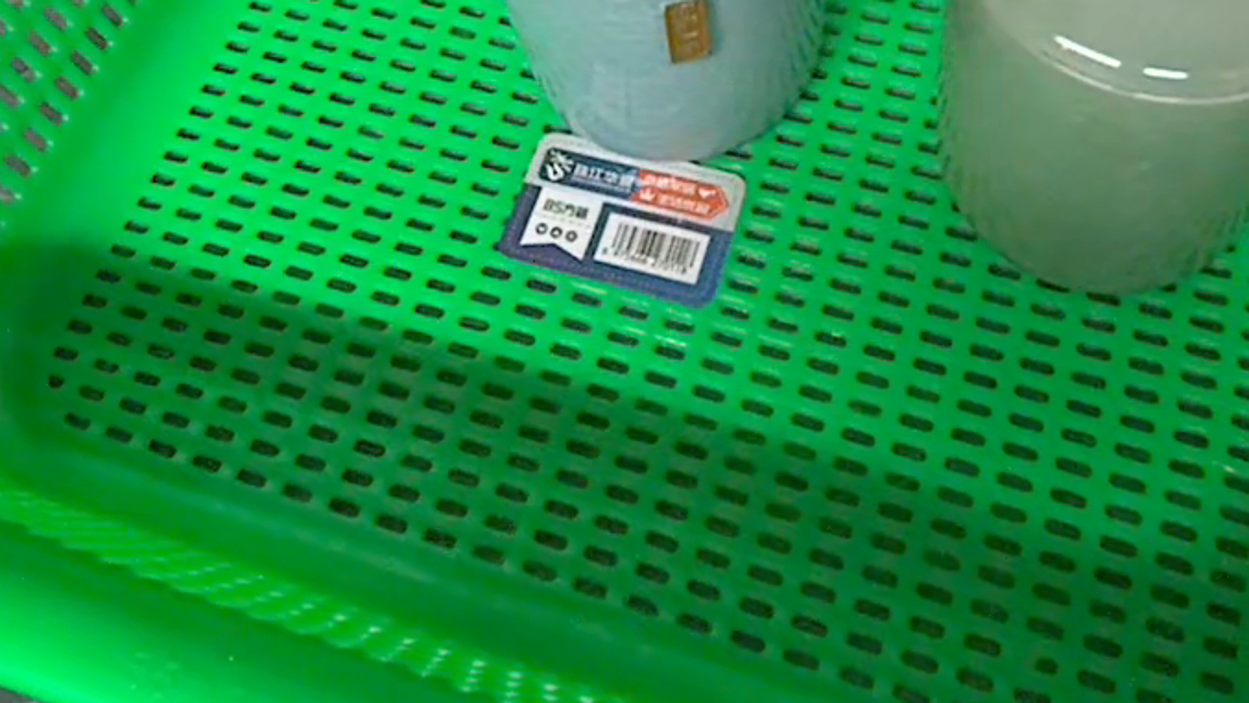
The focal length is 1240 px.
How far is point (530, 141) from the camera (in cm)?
31.9
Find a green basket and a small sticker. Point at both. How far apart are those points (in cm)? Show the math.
Green basket: pixel (930, 628), depth: about 26.2 cm
Small sticker: pixel (622, 220), depth: about 30.6 cm
Gap across the image: about 10.6 cm
Depth gap = 30.6 - 26.2 = 4.4 cm
Distance = sqrt(gap across the image^2 + depth gap^2) = sqrt(10.6^2 + 4.4^2) = 11.5 cm
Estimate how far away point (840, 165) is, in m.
0.311
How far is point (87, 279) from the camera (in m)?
0.307
